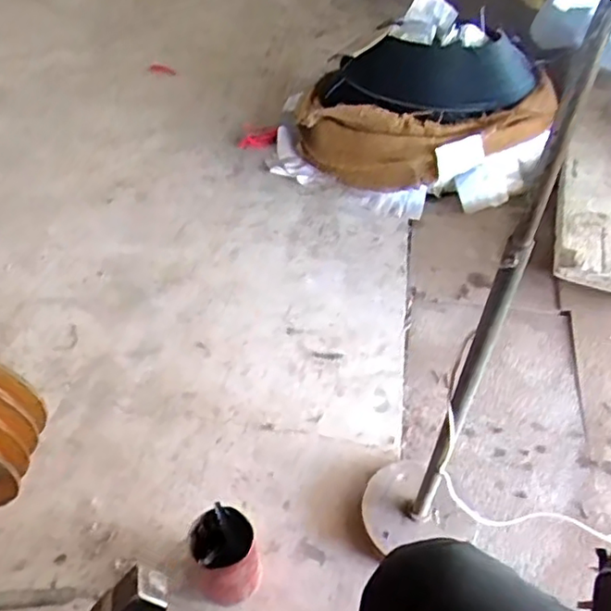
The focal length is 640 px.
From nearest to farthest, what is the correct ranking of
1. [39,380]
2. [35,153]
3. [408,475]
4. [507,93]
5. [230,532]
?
[230,532] < [408,475] < [39,380] < [507,93] < [35,153]

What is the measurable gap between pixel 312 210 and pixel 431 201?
0.894ft

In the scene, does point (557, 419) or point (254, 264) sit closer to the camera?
point (557, 419)

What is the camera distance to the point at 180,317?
120.5 centimetres

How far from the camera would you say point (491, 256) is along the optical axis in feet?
4.072

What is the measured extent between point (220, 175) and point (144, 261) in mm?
303

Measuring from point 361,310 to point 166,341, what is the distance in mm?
371

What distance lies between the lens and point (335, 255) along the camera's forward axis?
4.293 feet

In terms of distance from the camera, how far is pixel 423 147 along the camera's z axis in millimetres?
1345

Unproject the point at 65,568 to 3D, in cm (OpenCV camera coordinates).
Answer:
(-34.8, 38.1, 92.5)

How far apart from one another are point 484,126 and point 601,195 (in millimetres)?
279

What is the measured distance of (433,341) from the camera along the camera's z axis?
1.207m

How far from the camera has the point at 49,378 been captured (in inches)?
42.96

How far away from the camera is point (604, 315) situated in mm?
1203

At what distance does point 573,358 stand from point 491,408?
0.199m

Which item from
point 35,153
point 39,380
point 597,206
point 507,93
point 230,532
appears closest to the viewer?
point 230,532

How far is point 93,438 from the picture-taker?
3.405ft

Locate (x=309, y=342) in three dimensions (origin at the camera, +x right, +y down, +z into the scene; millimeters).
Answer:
(8, 66, 1162)

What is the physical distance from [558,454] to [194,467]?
582mm

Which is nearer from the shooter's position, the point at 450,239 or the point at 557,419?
the point at 557,419

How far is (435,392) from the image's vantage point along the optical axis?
111.8 centimetres

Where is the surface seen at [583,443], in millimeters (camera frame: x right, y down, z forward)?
(451, 224, 1036)

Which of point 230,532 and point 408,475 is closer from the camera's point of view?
point 230,532
